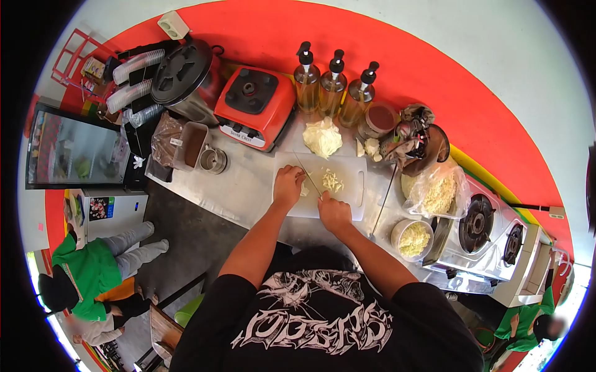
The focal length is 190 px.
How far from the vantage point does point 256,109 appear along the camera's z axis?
0.458 metres

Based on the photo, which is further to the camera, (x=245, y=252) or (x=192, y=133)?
(x=192, y=133)

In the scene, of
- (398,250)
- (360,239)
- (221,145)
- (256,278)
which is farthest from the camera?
(221,145)

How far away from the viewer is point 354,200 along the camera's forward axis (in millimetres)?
610

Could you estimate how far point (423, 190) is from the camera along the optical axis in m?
0.467

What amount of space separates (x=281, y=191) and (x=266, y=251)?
0.587 feet

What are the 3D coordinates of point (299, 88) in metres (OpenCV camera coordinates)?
(-0.027, -0.270, 0.465)

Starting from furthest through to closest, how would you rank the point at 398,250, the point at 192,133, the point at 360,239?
1. the point at 192,133
2. the point at 398,250
3. the point at 360,239

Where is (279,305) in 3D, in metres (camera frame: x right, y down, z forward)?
(-0.051, 0.194, 0.269)

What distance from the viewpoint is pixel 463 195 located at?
0.465 metres

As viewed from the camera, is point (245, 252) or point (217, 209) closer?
point (245, 252)

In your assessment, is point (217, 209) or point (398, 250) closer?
point (398, 250)

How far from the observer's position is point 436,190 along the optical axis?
513mm

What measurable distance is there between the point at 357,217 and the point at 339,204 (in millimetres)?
109

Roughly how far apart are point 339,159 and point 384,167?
0.737 ft

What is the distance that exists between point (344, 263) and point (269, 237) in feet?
0.920

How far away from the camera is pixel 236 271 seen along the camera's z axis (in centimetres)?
31.3

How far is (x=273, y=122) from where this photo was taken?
517 millimetres

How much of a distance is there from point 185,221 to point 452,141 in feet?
6.297

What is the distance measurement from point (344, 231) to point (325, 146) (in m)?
0.250

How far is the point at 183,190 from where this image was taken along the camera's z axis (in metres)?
0.621

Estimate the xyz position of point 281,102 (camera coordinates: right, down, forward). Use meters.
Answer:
(-0.077, -0.232, 0.475)

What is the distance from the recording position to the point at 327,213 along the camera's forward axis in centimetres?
54.1
